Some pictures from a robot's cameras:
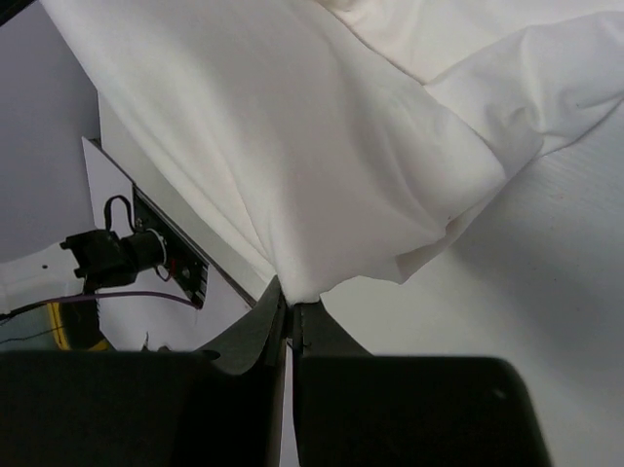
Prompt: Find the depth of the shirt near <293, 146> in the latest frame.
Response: about 6.0 in

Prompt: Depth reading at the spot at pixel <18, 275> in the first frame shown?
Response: about 18.9 in

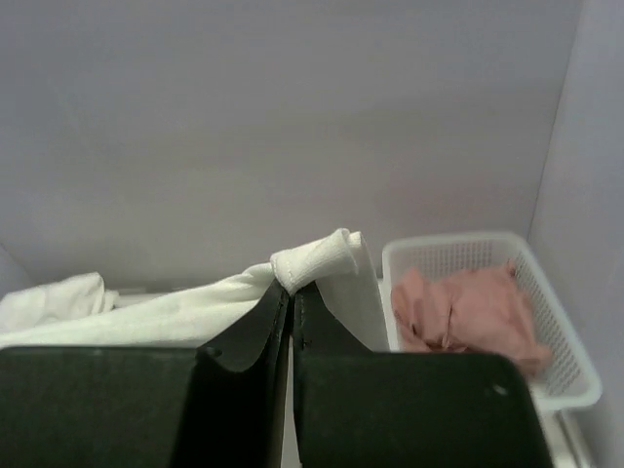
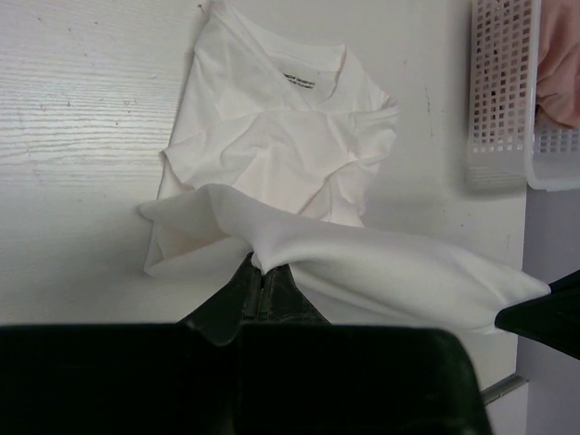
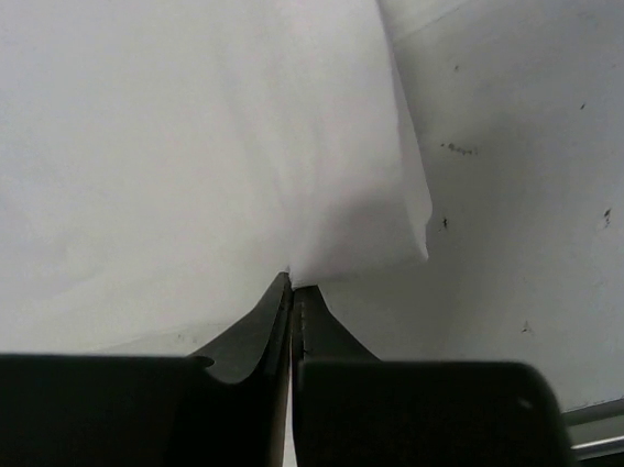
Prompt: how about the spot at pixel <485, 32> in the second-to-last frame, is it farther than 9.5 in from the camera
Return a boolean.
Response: true

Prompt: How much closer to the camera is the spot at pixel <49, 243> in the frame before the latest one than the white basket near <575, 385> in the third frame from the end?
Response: 9.5 in

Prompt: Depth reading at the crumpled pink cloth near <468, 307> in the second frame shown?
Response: about 24.9 in

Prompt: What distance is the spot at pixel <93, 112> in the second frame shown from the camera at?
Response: about 26.4 in

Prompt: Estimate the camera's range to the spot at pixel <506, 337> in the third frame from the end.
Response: about 23.4 in

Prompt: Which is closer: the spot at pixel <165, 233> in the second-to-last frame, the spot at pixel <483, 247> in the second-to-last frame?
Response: the spot at pixel <165, 233> in the second-to-last frame

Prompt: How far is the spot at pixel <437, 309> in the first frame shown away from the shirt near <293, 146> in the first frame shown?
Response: about 9.0 in

